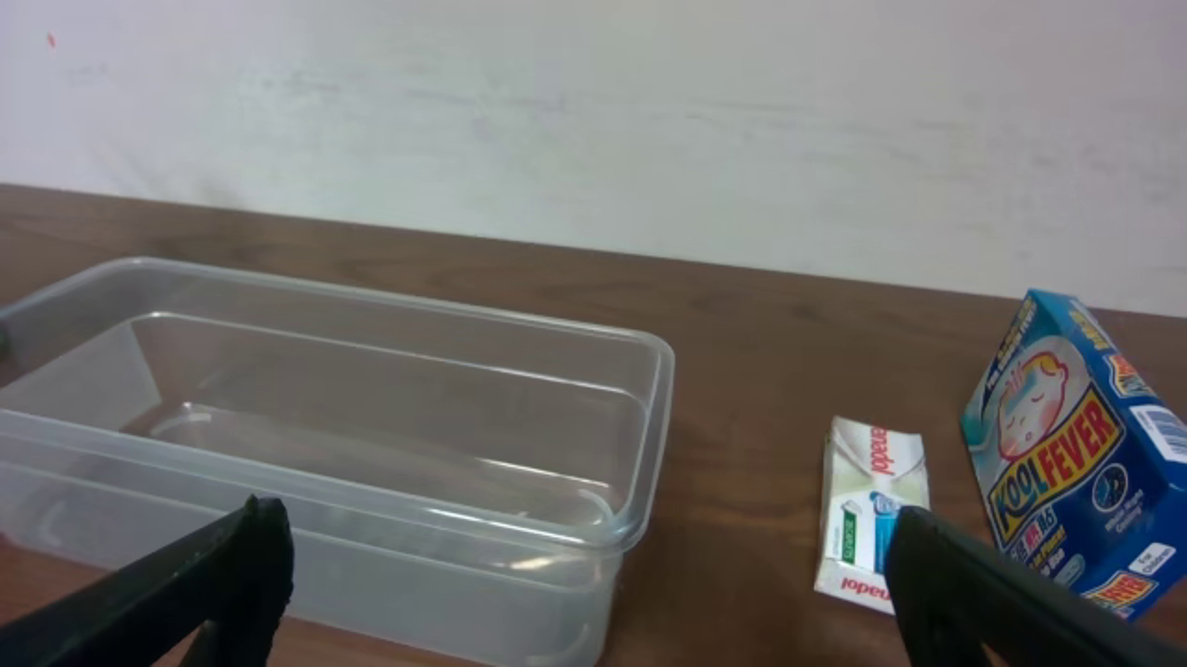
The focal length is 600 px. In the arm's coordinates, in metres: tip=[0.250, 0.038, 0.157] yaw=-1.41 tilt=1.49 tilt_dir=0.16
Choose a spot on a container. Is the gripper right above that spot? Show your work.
Container: at (447, 427)
Going straight down, the gripper lands: below the picture
Error right in the picture ≈ -0.081 m
Error up in the picture ≈ 0.211 m
Picture right, in the arm's axes = (cos(yaw), sin(yaw)) = (cos(-1.41), sin(-1.41)) = (0.160, -0.987)
Picture up, in the arm's axes = (-sin(yaw), cos(yaw)) = (0.987, 0.160)
Move = error right × picture right + error up × picture up = -0.081 × (0.160, -0.987) + 0.211 × (0.987, 0.160) = (0.195, 0.114) m
Goal = tip + move = (0.250, 0.038) + (0.195, 0.114) = (0.445, 0.152) m
Length of the move = √(0.195² + 0.114²) = 0.226 m
Lined up (within 0.02 m)? 0.226 ≥ 0.02, so no
